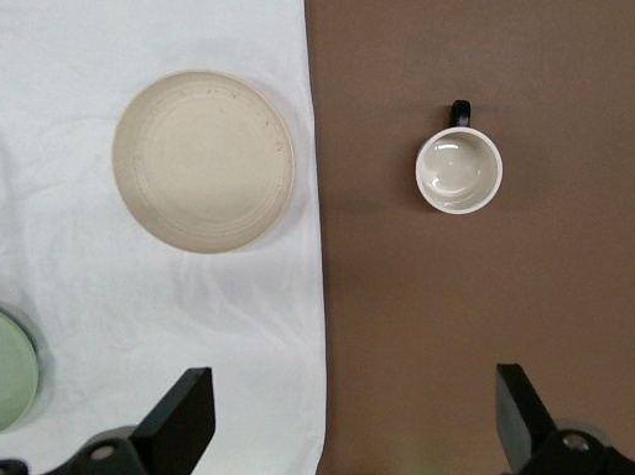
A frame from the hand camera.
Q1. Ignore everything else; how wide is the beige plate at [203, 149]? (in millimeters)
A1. 226 mm

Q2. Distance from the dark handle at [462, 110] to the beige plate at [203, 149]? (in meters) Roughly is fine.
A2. 0.32 m

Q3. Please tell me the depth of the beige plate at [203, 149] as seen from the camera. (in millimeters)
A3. 601 mm

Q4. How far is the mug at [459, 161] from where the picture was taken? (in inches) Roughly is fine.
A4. 24 in

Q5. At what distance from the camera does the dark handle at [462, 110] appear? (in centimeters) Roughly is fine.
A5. 56 cm

